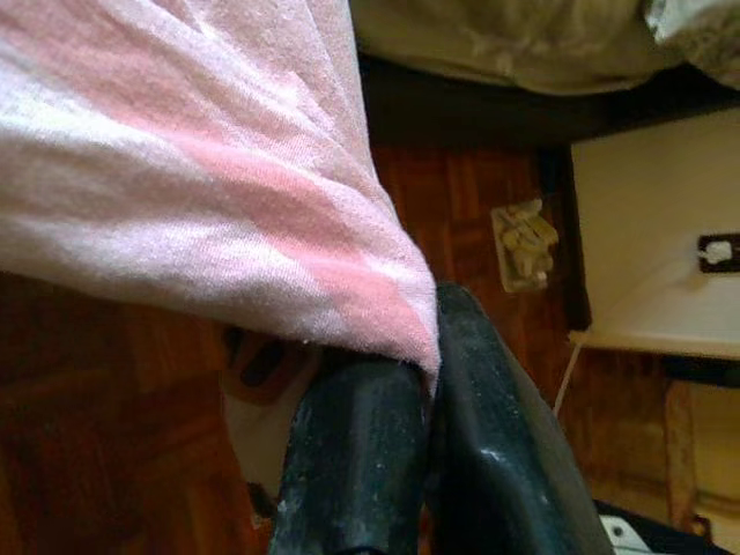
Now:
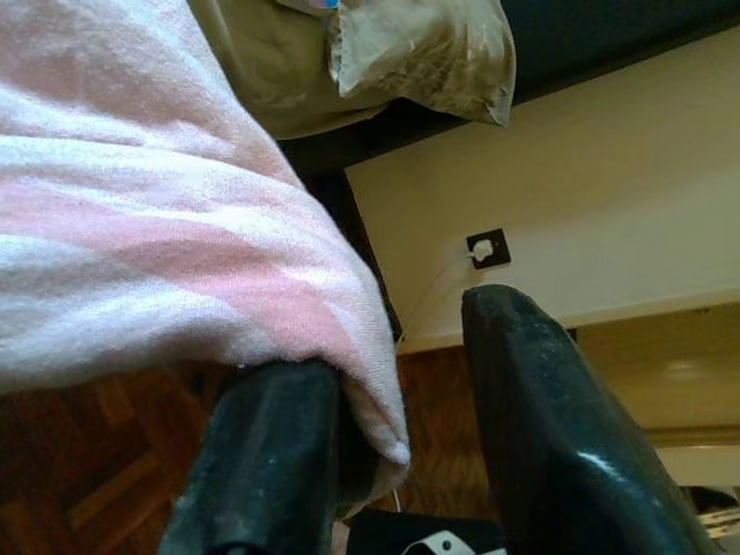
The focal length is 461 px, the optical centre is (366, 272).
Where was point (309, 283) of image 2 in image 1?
moved
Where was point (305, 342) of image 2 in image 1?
moved
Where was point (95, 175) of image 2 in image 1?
moved
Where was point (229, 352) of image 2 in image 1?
on the gripper
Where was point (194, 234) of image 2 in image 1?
moved
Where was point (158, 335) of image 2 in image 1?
moved
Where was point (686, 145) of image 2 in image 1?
out of view
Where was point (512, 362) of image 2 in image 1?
on the gripper
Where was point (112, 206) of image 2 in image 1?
moved
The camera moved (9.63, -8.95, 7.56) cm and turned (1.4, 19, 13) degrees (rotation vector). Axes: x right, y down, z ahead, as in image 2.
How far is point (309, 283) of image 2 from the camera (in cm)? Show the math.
Match in image 1: it moved, so can't triangulate
Estimated depth ≈ 7.3 cm
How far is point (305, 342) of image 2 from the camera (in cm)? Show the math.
Match in image 1: it moved, so can't triangulate
Estimated depth ≈ 6.2 cm
